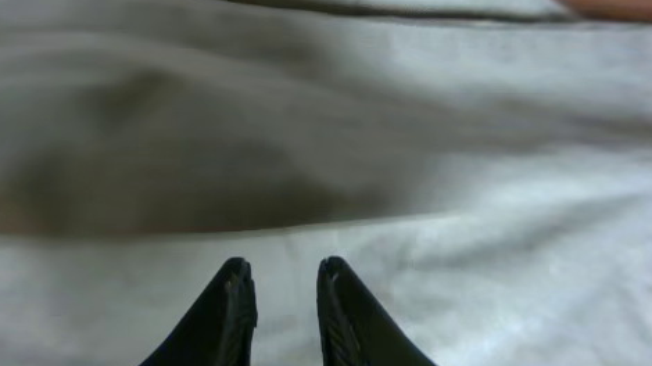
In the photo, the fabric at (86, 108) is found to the left of the gripper.
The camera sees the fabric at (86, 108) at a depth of 5.5 inches.
